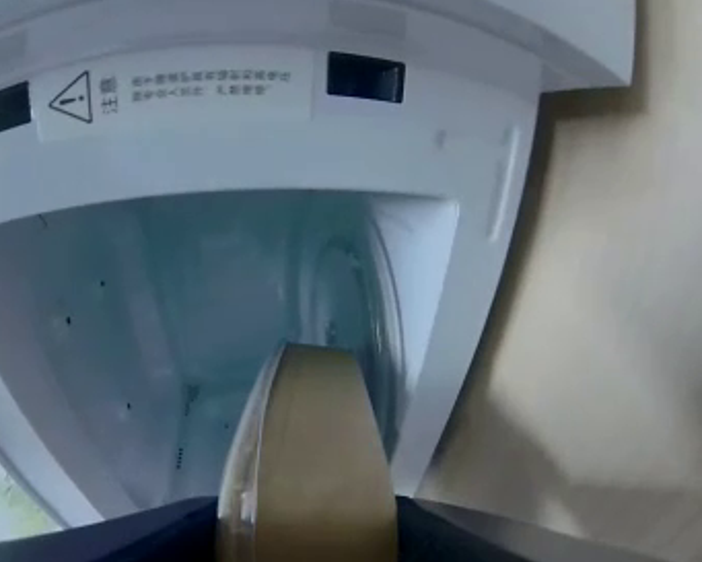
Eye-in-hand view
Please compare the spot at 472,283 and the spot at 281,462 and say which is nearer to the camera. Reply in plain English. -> In this photo, of the spot at 472,283 and the spot at 281,462, the one closer to the camera is the spot at 281,462.
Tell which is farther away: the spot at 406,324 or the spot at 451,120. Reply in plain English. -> When the spot at 406,324 and the spot at 451,120 are compared by camera distance, the farther is the spot at 406,324.
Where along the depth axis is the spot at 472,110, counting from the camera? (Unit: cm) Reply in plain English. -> The camera's distance to the spot at 472,110 comes out to 9.9 cm.
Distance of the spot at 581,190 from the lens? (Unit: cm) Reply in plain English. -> In this image, the depth of the spot at 581,190 is roughly 11.0 cm.
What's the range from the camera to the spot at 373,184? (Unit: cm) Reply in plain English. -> The z-distance from the camera to the spot at 373,184 is 10.0 cm.
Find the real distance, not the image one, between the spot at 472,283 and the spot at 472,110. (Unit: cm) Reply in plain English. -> The vector from the spot at 472,283 to the spot at 472,110 has a length of 6.5 cm.
